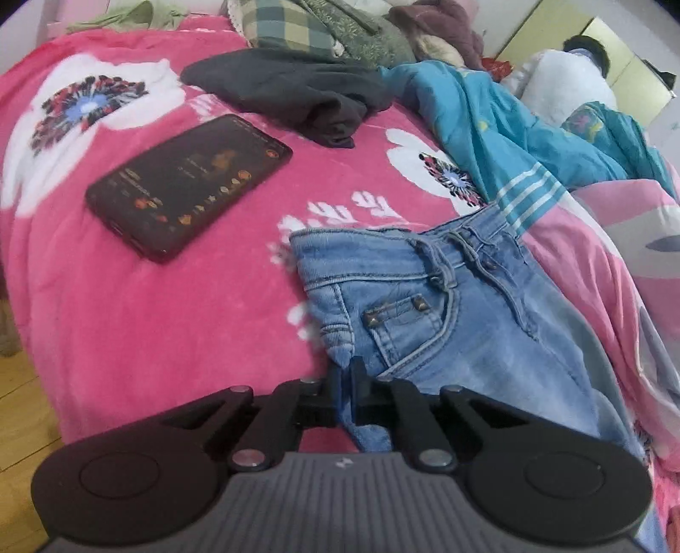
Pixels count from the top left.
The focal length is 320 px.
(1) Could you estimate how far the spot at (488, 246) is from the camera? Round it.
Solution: 33 cm
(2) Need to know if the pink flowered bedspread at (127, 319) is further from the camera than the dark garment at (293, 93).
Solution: No
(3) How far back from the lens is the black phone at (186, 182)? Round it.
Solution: 18 cm
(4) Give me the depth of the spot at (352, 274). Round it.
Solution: 19 cm
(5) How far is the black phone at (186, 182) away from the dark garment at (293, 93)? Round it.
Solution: 16 cm
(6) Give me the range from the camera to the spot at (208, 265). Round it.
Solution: 16 cm
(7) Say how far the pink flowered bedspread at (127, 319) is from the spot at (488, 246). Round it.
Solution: 34 cm
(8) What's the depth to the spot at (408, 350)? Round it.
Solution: 18 cm
